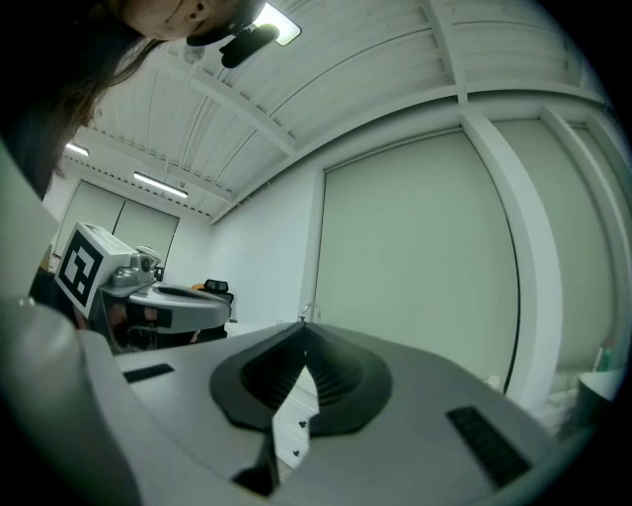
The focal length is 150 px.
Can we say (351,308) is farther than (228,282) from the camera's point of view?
No

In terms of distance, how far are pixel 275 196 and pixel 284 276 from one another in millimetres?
1178

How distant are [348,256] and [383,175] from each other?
810 mm

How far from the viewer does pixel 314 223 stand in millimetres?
1403

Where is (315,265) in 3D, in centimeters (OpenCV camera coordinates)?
(0.9, 12.9, 134.9)

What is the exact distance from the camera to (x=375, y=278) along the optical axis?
1019 mm

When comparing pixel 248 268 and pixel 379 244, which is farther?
pixel 248 268

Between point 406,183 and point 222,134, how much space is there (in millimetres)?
2163

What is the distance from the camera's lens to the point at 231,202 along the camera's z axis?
2.67 meters

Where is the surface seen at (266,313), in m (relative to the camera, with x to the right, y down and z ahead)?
(-0.473, 0.613, 1.362)

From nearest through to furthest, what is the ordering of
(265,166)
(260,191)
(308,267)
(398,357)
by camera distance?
(398,357), (308,267), (265,166), (260,191)

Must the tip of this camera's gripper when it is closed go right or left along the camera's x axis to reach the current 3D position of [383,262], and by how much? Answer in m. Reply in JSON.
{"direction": "right", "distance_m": 0.504}

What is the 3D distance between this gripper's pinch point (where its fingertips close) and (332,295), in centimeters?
114.1

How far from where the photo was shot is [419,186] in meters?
0.97

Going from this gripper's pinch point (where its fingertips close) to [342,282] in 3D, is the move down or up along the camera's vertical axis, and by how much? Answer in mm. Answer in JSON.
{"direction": "down", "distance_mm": 196}

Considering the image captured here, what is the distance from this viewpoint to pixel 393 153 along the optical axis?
3.875ft

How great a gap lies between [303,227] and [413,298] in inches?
41.52

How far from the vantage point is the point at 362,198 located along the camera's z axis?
127.2cm

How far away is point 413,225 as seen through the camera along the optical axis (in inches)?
37.24

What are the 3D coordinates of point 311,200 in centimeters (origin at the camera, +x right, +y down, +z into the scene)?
(-2.9, -50.2, 142.0)

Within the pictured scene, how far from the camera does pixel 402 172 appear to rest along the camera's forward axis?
1088mm

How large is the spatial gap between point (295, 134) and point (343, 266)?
1603 mm

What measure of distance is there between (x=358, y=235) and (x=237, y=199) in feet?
7.92

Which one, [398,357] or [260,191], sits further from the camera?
[260,191]

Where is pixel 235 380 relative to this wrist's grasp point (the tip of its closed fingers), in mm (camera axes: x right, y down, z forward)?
(-28, 4, -58)

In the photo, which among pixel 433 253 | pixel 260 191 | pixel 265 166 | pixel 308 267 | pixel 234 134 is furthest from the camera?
pixel 260 191

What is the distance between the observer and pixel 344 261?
121.6 cm
